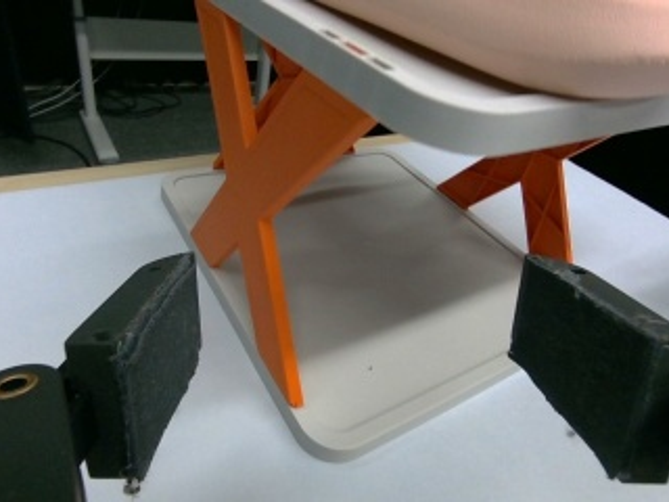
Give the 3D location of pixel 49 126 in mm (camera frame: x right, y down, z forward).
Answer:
(-1104, -481, 1703)

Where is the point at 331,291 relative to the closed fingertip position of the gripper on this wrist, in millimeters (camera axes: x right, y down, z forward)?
(-8, 19, 181)

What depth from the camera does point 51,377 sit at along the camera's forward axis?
6.1 cm

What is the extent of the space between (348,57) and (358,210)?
0.812 feet

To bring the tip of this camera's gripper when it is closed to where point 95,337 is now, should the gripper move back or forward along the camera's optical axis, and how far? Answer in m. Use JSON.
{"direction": "back", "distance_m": 0.048}

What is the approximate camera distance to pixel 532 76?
13.0cm

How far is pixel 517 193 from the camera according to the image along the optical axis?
48.4 centimetres

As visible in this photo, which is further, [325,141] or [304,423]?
[304,423]

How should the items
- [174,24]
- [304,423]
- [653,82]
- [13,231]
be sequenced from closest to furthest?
[653,82]
[304,423]
[13,231]
[174,24]

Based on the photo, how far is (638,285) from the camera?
0.392m

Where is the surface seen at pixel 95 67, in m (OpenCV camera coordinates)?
(-1.011, -0.772, 1.866)

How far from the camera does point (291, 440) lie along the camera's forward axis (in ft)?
0.721

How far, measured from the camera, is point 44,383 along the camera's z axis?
0.060 m

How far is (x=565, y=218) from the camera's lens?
0.340 meters

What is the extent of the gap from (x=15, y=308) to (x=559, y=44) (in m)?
0.280

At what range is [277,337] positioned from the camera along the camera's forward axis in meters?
0.215

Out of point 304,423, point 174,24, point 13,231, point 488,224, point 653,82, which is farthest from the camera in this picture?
point 174,24

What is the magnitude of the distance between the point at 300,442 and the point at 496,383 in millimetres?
126

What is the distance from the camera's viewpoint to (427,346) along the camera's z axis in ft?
0.903

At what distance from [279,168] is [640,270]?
14.79 inches

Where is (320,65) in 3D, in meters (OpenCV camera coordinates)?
(-0.004, -0.058, 0.143)

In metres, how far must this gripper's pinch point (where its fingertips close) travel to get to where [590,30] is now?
0.088

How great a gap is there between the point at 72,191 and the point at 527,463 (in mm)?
349

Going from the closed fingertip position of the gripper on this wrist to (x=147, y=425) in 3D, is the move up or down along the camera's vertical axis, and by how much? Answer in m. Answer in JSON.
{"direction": "down", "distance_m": 0.021}

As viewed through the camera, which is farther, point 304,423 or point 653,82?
point 304,423

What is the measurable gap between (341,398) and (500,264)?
0.617 ft

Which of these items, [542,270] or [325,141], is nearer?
[542,270]
